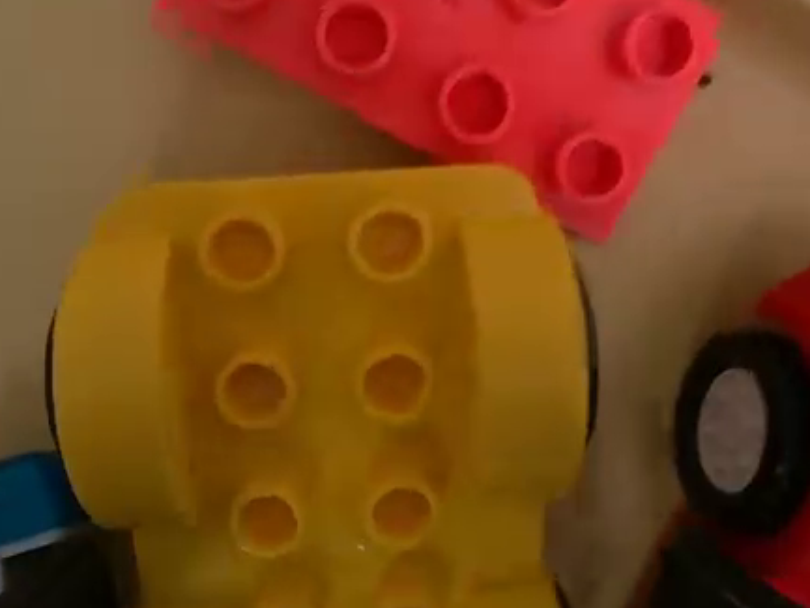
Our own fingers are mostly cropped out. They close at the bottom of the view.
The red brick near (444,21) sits 7.1 cm from the gripper's fingertips.
